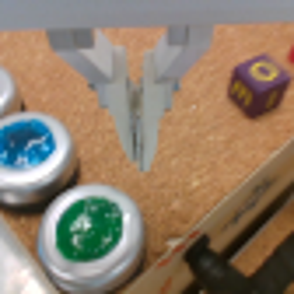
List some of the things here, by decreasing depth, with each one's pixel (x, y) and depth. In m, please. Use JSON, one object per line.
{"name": "black plastic part", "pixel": [208, 267], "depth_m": 0.320}
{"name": "purple letter cube", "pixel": [257, 85], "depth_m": 0.307}
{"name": "green silver round tin", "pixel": [92, 239], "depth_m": 0.223}

